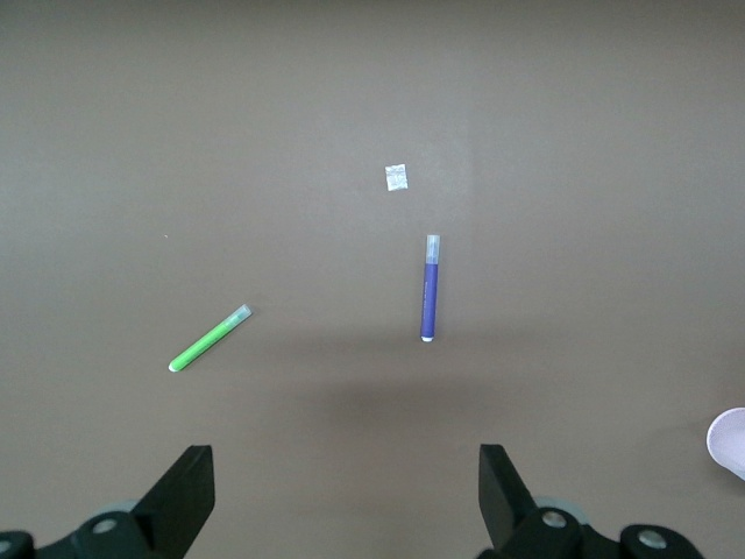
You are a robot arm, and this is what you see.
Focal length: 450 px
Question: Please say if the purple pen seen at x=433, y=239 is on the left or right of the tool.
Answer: right

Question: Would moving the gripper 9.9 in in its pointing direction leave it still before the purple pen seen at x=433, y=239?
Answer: Yes

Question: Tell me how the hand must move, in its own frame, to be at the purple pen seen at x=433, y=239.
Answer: 3.2 in to the right; 3.3 in up; 15.8 in forward

